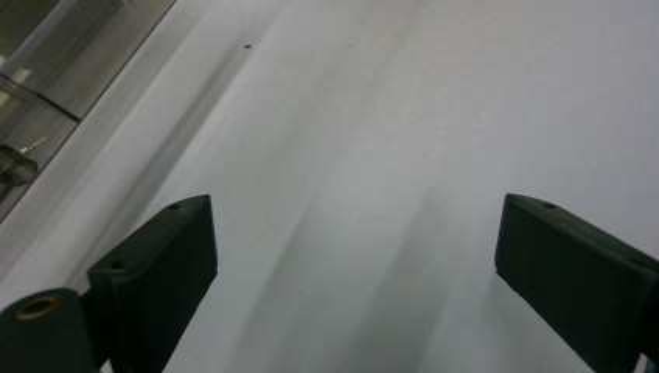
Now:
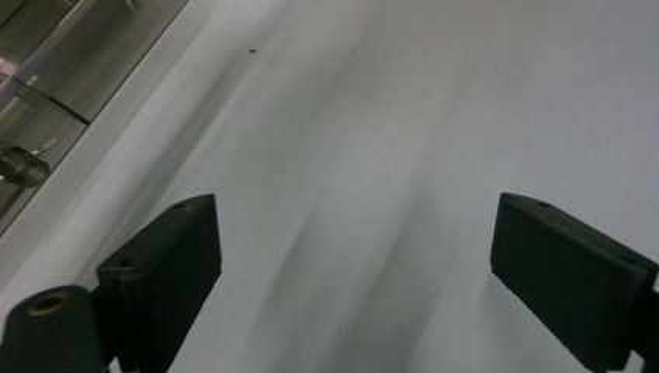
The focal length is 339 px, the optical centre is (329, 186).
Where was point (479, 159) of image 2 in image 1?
[480, 155]
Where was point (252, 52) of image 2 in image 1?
[247, 47]
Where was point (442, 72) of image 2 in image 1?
[441, 66]
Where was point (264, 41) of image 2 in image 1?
[260, 36]
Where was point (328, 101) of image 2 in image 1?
[325, 97]
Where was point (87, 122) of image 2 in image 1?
[78, 119]
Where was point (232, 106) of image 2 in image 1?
[227, 102]
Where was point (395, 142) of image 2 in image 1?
[394, 138]
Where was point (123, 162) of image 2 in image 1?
[116, 160]
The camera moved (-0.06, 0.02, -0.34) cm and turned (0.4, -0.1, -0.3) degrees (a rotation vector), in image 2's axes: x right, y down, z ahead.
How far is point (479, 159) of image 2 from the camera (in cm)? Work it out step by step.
Same point in image 1: (480, 155)
Lens distortion: small
With the camera's turn undone = (480, 155) rotated by (-0.4, 0.1, 0.3) degrees = (481, 158)
Parallax in x = 481 − 479 = 2 px, too small to triangulate
Depth ≈ 14.1 cm
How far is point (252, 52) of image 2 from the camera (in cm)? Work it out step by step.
Same point in image 1: (247, 47)
Lens distortion: small
With the camera's turn undone = (247, 47) rotated by (-0.4, 0.1, 0.3) degrees = (249, 49)
Parallax in x = 249 − 252 = -3 px, too small to triangulate
Depth ≈ 17.5 cm
